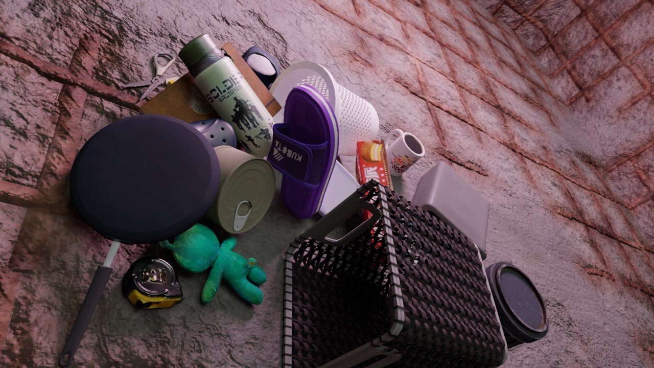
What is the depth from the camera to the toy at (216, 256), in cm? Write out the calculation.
Edge pixels: (197, 223), (257, 304)
Actual size parallel to the image plane ≈ 15.3 cm
Size in pixels = √((257 - 197)² + (304 - 223)²) = 101 px
Focal length ≈ 470 px
Depth = focal length · actual size / size in pixels = 470 · 15.3 / 101 = 71.2 cm
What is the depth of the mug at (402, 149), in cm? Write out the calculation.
Edge pixels: (390, 172), (423, 144)
Actual size parallel to the image plane ≈ 11.0 cm
Size in pixels = √((423 - 390)² + (172 - 144)²) = 43 px
Depth = focal length · actual size / size in pixels = 470 · 11.0 / 43 = 120.2 cm
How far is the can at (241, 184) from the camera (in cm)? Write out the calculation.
Edge pixels: (235, 147), (235, 234)
Actual size parallel to the image plane ≈ 13.9 cm
Size in pixels = 234 - 147 = 87 px
Depth = focal length · actual size / size in pixels = 470 · 13.9 / 87 = 75.1 cm
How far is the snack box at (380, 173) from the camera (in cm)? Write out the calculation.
Edge pixels: (358, 141), (370, 217)
Actual size parallel to the image plane ≈ 15.8 cm
Size in pixels = √((370 - 358)² + (217 - 141)²) = 77 px
Depth = focal length · actual size / size in pixels = 470 · 15.8 / 77 = 96.4 cm
